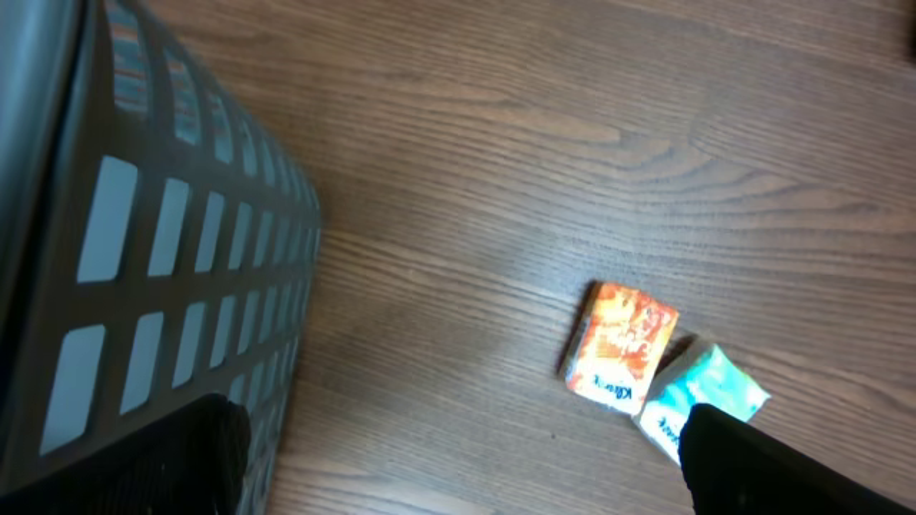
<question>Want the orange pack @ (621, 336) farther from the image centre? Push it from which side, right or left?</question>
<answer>left</answer>
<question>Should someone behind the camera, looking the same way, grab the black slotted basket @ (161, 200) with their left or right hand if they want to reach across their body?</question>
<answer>right</answer>
